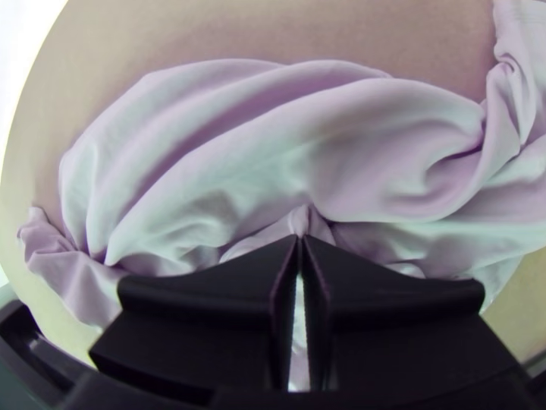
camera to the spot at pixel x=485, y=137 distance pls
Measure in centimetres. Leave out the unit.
8
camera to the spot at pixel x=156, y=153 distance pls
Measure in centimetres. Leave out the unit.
11
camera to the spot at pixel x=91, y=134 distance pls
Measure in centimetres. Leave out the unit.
12
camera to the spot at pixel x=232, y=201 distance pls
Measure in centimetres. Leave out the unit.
12
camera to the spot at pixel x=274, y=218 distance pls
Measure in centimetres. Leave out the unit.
12
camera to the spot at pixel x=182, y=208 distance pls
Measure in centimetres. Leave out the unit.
12
